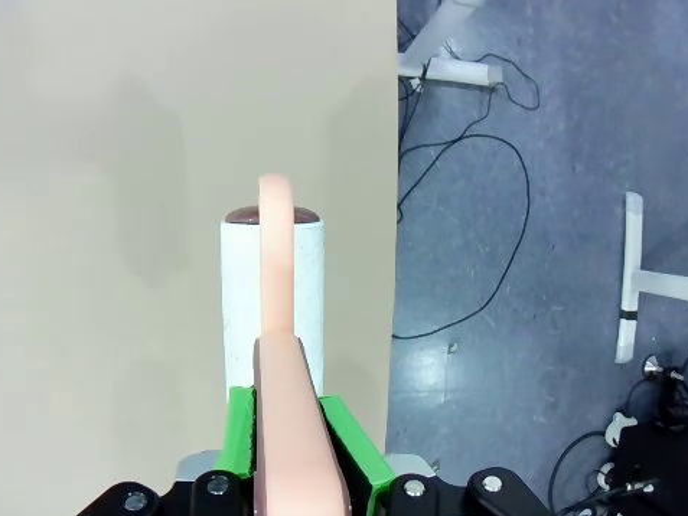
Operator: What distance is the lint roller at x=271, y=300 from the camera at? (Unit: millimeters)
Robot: approx. 177 mm
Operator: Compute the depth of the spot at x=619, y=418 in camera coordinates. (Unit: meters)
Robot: approx. 1.444 m
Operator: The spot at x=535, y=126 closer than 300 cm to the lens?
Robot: yes
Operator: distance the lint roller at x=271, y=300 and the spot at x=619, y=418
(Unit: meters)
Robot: approx. 1.628 m
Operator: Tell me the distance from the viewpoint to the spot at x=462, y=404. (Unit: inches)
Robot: approx. 56.2 in
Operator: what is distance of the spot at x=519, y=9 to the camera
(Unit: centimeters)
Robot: approx. 142.0 cm
